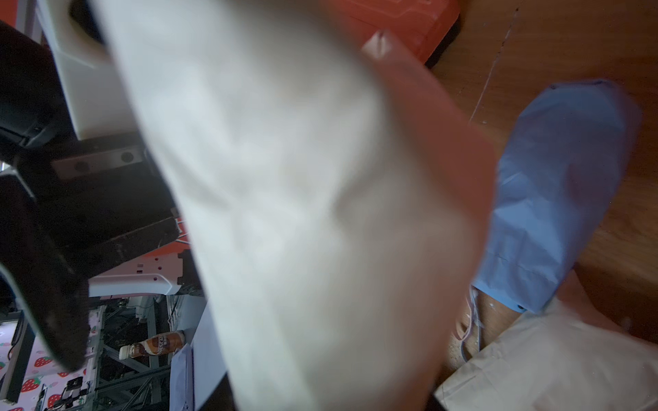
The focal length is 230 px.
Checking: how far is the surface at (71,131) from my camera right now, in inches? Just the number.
5.1

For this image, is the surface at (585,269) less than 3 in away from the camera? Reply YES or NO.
NO

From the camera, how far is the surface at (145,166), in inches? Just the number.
5.8

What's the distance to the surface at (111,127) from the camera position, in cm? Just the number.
13.7

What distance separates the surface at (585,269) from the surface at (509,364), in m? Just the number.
0.096

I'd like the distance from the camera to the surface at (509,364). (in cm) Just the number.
17.0

